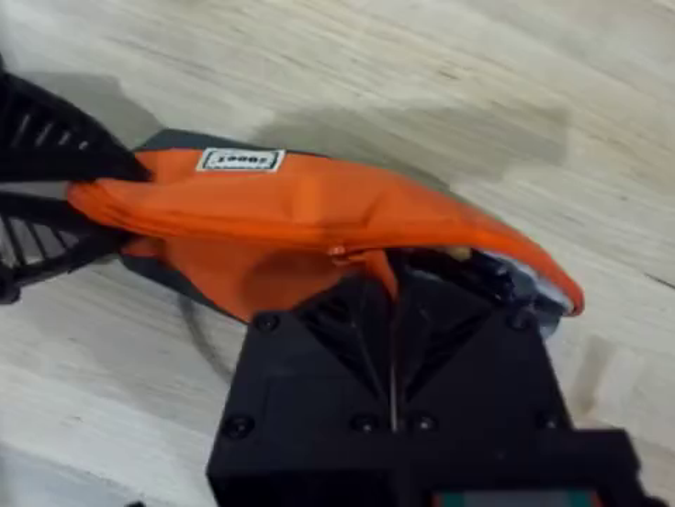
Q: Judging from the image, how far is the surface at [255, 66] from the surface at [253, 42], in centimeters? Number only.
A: 1.2
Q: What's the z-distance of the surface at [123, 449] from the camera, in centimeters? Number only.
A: 30.5
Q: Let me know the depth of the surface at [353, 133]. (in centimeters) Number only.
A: 27.7
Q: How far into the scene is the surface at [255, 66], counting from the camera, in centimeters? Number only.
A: 27.4
